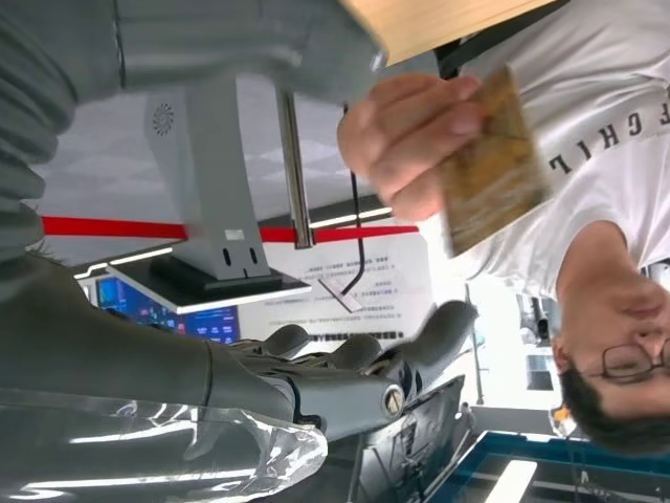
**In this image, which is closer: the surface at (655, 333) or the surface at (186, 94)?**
the surface at (655, 333)

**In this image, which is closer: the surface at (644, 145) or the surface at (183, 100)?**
the surface at (644, 145)

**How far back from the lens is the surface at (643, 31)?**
around 67.5 centimetres

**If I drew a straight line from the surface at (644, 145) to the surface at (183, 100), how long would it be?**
around 102.7 centimetres

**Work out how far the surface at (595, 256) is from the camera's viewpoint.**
around 69.9 centimetres

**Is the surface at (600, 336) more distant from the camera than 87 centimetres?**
no

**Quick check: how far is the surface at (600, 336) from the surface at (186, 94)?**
around 108.1 centimetres

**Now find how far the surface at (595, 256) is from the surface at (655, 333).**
around 15.6 centimetres

